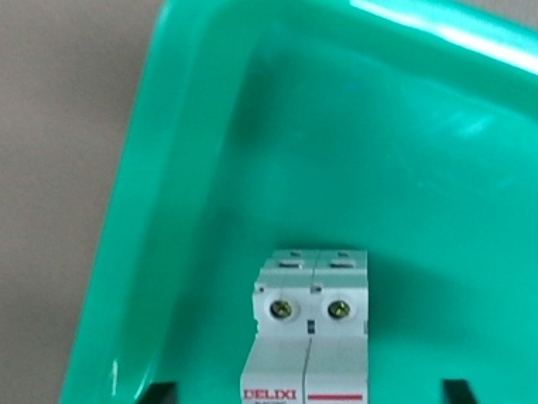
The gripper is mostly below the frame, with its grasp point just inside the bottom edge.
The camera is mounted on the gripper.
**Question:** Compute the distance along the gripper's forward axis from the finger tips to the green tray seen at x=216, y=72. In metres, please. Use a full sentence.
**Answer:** Projected onto the approach axis, the distance from the fingertips to the green tray seen at x=216, y=72 comes to 0.027 m.

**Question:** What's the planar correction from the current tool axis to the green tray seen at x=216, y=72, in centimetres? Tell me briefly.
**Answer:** It's 3.1 cm to the left and 9.9 cm up.

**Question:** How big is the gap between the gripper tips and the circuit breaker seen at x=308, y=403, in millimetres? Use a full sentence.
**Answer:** Measured from the fingertips, the circuit breaker seen at x=308, y=403 is 17 mm away.

